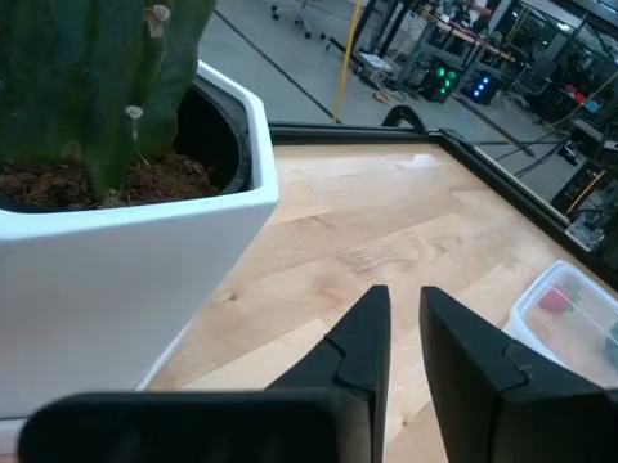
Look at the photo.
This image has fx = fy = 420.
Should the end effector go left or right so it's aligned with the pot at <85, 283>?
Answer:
left
